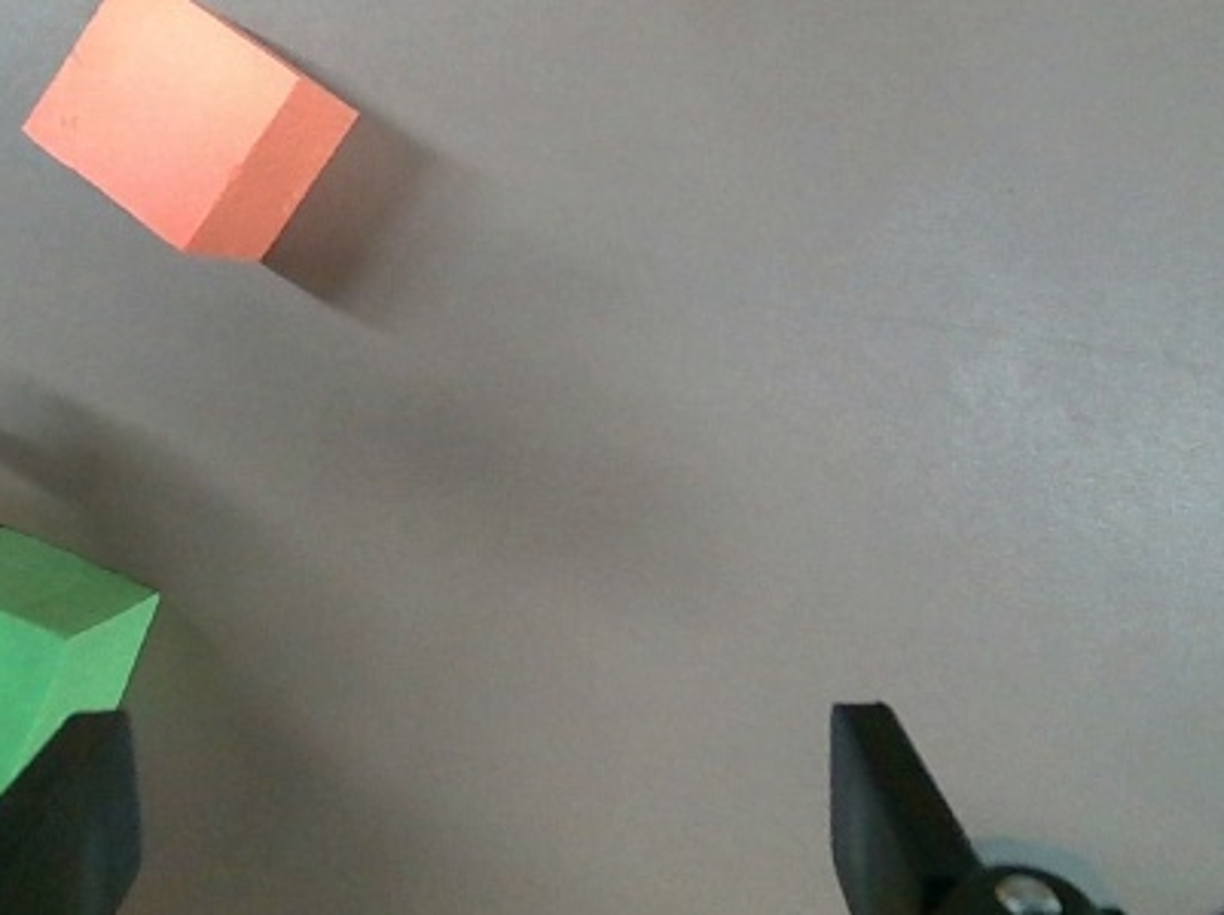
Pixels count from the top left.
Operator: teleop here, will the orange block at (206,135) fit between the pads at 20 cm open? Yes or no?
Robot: yes
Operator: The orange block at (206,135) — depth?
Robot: 32.5 cm
